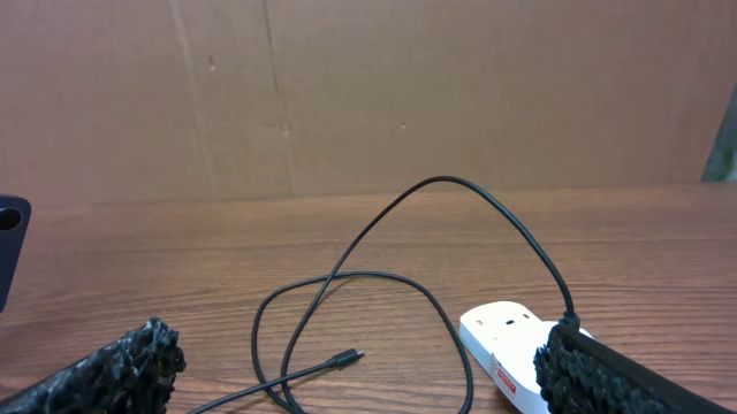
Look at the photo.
### Tell me by how much the point at (379,230) is farther from the camera than the point at (283,369). (in mm) Reply in plain English.
209 millimetres more distance.

### Which one is farther, camera-wise: the point at (323,370) or the point at (248,237)? Reply in plain English.
The point at (248,237) lies farther out.

### How far back from the lens is the point at (708,69), in mm? Reply in plain English.
529 millimetres or so.

### What depth does the camera see the point at (46,147) at, in mm? Reply in plain English.
That's 653 millimetres.

